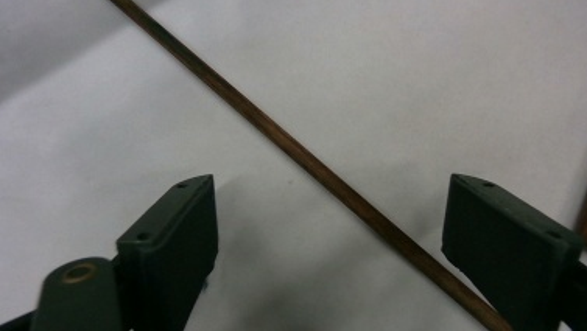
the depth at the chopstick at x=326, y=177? Approximately 109mm.
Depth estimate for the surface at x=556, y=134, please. That's 112mm.
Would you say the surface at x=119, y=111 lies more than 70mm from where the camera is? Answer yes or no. Yes
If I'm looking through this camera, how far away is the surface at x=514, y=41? The depth is 115mm.
